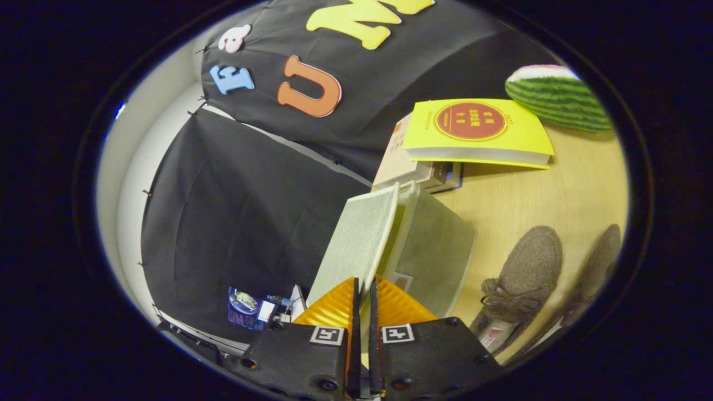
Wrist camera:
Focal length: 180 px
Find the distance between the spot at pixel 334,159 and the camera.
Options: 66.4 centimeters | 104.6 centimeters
104.6 centimeters
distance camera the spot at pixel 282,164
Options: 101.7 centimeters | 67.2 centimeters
101.7 centimeters
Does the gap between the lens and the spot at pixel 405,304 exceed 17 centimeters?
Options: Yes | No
No
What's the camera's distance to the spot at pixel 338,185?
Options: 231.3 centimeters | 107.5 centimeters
107.5 centimeters
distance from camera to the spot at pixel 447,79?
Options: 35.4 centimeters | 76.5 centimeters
35.4 centimeters
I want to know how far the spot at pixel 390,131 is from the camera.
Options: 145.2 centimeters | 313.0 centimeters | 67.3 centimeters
67.3 centimeters
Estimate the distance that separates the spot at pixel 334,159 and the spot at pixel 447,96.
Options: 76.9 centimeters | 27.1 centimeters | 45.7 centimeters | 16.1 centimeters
76.9 centimeters
